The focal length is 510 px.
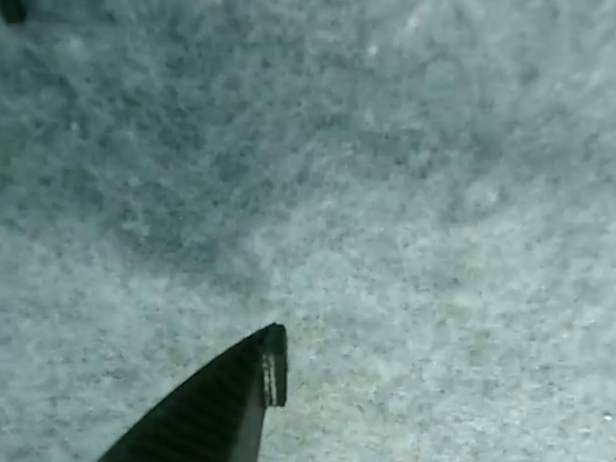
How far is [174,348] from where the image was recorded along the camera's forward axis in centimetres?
13.9

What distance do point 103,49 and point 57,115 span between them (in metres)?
0.018

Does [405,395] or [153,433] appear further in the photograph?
[405,395]

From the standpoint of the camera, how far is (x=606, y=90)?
0.343ft

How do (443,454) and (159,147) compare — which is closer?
(159,147)

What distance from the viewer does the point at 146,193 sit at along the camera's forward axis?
119mm

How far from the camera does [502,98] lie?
106mm

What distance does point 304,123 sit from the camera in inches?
4.33

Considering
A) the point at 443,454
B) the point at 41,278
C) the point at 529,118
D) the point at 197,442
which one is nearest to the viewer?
the point at 197,442

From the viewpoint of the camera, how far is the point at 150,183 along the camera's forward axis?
0.385ft

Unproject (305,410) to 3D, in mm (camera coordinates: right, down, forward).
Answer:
(-1, 52, 148)

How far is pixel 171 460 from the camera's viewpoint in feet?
0.269

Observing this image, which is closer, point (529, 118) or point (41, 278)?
point (529, 118)

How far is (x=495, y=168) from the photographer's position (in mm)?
113

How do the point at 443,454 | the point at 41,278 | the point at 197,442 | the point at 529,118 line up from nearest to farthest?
the point at 197,442 < the point at 529,118 < the point at 41,278 < the point at 443,454

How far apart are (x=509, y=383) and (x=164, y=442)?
0.322 feet

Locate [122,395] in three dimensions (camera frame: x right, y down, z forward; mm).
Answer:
(-53, 47, 147)

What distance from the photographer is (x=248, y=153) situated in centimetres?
11.3

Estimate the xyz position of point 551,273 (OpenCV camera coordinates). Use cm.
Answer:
(6.0, 1.1, 12.4)

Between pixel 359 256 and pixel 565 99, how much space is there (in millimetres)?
56

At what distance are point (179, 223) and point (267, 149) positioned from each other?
1.11 inches

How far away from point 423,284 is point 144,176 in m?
0.071

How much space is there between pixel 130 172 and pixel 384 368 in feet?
0.272
